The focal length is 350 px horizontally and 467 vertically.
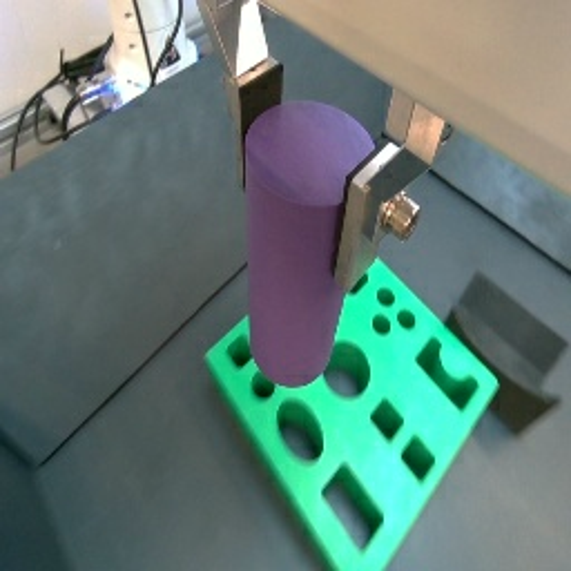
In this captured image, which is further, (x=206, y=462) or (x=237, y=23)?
(x=206, y=462)

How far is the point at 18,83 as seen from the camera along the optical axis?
2.251ft

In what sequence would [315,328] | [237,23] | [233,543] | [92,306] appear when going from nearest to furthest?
1. [237,23]
2. [315,328]
3. [233,543]
4. [92,306]

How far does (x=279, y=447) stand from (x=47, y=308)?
0.258 meters

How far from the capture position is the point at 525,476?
378mm

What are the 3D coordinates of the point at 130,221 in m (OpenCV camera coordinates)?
(-0.169, -0.057, 0.397)

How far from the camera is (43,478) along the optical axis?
0.375 m

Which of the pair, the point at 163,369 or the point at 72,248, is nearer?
the point at 72,248

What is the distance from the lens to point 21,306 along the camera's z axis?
336 millimetres

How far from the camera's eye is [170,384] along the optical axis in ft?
1.402

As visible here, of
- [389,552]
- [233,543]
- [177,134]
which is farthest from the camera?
[177,134]

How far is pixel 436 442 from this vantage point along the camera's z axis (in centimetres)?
34.4

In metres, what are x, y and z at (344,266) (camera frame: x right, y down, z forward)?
(0.024, -0.006, 0.125)

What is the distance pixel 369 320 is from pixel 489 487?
184mm

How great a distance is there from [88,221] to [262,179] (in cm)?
31.7

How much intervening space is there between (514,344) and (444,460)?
186 millimetres

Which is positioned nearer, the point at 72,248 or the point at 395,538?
the point at 395,538

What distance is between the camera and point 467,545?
1.141 ft

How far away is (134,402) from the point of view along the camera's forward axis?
1.364 ft

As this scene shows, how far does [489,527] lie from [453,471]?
1.90 inches

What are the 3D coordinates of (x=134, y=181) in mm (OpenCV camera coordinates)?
(-163, -90, 394)

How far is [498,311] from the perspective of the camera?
448mm

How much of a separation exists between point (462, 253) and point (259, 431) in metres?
0.376
